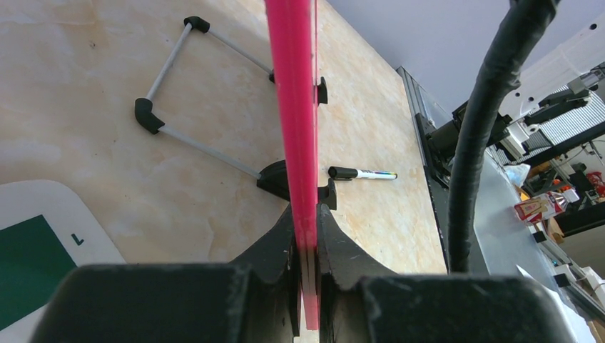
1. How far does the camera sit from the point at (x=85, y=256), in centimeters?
14.9 cm
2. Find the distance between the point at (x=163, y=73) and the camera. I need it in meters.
0.242 m
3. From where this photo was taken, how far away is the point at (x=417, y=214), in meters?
0.431 m
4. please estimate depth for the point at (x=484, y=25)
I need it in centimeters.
73.9 cm
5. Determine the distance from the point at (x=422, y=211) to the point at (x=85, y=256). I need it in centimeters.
40.3 cm
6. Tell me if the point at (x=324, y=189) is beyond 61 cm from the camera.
No
